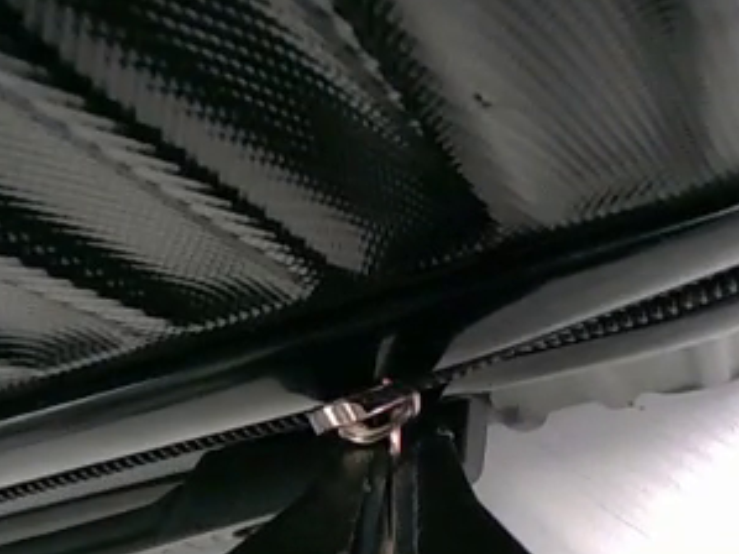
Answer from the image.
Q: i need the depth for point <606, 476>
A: 21.8 cm
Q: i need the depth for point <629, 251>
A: 11.2 cm
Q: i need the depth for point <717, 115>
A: 9.4 cm
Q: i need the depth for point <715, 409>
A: 21.3 cm
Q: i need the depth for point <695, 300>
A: 12.7 cm
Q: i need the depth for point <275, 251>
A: 10.7 cm
